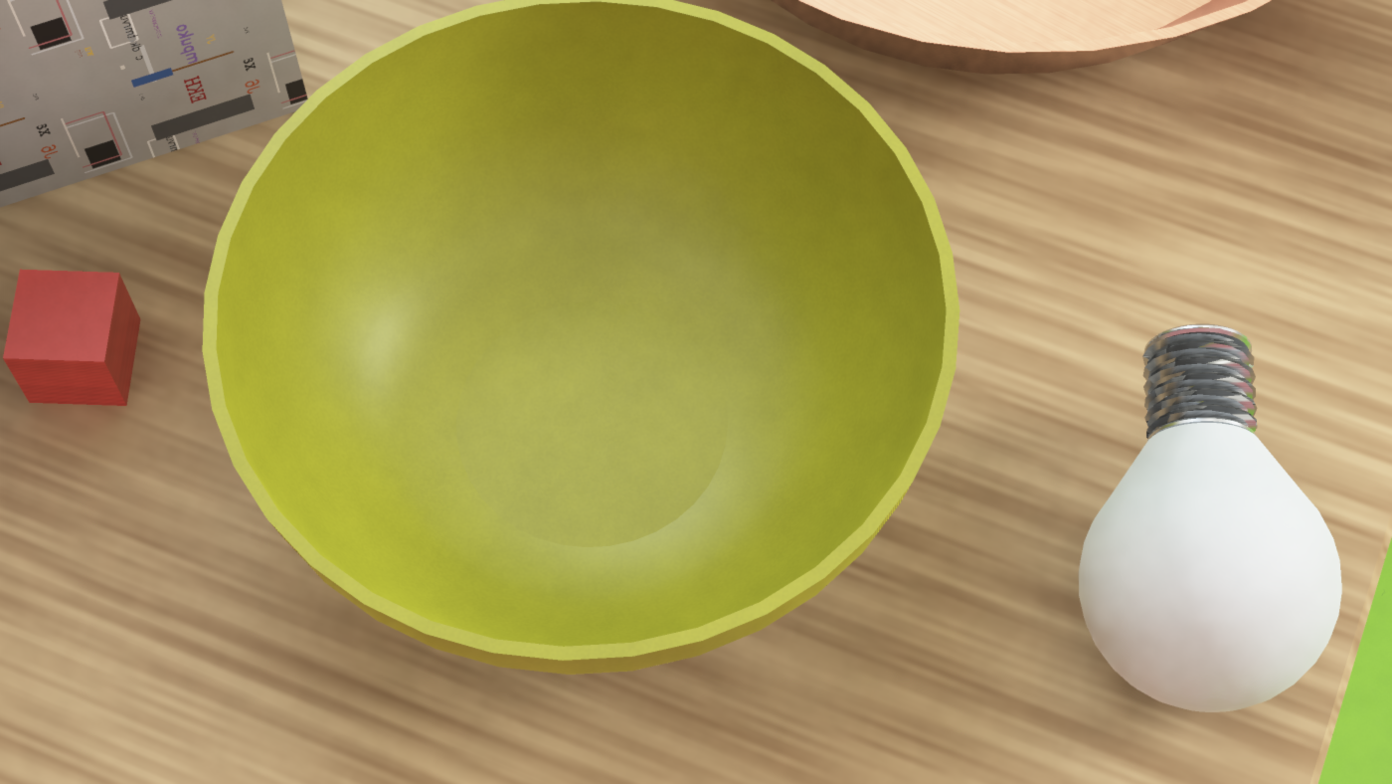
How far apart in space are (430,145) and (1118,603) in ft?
0.65

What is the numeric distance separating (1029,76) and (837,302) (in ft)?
0.33

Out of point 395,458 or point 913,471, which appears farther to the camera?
point 395,458

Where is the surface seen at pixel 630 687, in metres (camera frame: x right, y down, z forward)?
(-0.015, 0.069, 0.533)

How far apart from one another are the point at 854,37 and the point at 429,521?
168mm

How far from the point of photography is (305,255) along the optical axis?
54.2cm

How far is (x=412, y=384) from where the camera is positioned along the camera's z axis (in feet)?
1.84

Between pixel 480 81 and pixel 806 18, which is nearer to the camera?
pixel 480 81

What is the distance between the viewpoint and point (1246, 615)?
486 millimetres

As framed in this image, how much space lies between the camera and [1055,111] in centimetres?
60.4

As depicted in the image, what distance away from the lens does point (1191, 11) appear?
61.3cm

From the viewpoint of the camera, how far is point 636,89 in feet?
1.84

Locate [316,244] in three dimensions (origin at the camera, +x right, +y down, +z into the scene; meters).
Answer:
(-0.090, -0.035, 0.544)

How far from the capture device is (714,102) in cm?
55.6

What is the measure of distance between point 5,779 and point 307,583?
0.08 m

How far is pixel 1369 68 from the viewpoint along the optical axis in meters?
0.61

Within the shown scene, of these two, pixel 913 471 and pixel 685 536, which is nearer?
pixel 913 471
